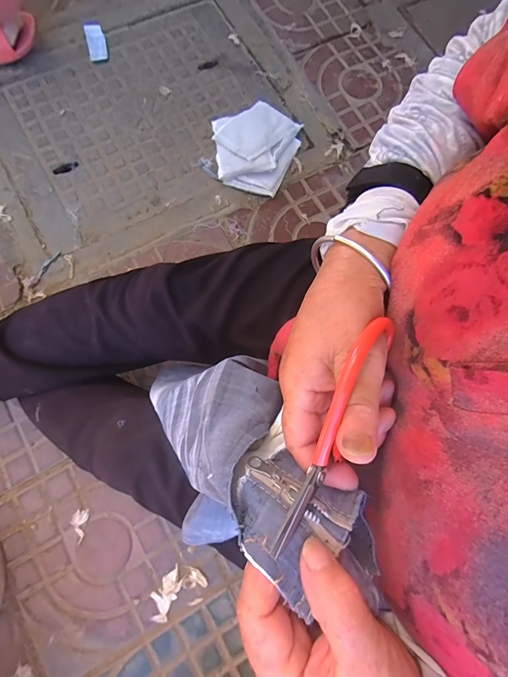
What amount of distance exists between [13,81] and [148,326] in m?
0.82

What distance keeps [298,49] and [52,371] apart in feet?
2.76

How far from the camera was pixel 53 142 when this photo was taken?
2.406 feet

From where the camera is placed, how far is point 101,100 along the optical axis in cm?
76.5

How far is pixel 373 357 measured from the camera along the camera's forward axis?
0.17 m

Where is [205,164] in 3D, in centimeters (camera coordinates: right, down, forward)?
(-10.2, -36.8, 71.7)

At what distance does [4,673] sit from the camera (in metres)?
0.52

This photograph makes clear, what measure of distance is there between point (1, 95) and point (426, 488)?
1068 mm

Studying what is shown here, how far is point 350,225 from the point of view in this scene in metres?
0.21

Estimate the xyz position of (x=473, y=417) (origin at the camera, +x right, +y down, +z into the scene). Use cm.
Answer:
(9.7, 3.5, 14.9)

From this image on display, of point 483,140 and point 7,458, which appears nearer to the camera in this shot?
point 483,140

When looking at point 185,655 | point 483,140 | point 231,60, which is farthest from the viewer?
point 231,60

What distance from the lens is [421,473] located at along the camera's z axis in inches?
6.58

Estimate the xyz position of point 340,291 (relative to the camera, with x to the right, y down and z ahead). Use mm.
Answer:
(47, -25, 183)

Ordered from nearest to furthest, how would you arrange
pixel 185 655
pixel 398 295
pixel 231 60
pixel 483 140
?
pixel 398 295 < pixel 483 140 < pixel 185 655 < pixel 231 60

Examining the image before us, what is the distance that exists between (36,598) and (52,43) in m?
1.14

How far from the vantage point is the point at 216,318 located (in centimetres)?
35.1

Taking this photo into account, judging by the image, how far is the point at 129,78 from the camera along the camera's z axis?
0.77m

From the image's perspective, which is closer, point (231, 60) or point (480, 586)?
point (480, 586)

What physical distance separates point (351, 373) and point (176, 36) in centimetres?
98.3

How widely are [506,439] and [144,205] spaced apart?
728 millimetres

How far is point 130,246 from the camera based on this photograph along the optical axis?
0.68m
